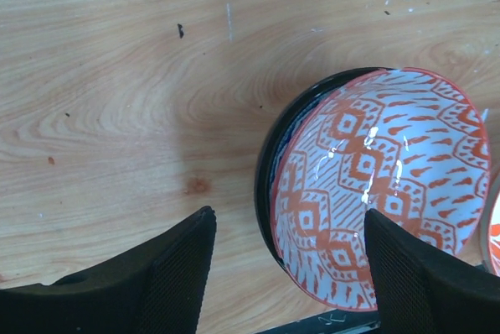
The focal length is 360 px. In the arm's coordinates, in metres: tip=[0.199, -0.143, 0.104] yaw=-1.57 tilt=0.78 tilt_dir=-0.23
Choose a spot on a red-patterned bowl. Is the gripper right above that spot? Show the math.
Red-patterned bowl: at (382, 175)
Spot straight below the gripper: (285, 211)
Offset right in the image ~ 0.068 m
Offset up in the image ~ 0.008 m
Image right, in the arm's axes = (cos(yaw), sin(yaw)) = (cos(-1.57), sin(-1.57)) = (0.001, -1.000)
Image up, in the arm's axes = (-sin(yaw), cos(yaw)) = (1.000, 0.001)
Move = offset right * image right + offset up * image up = 0.068 * (0.001, -1.000) + 0.008 * (1.000, 0.001) = (0.008, -0.068) m
Goal = tip + move = (0.199, -0.143) + (0.008, -0.068) = (0.207, -0.211) m
Distance to move = sqrt(0.008**2 + (-0.068)**2) = 0.068 m
Lined up (within 0.02 m)? 0.068 >= 0.02, so no
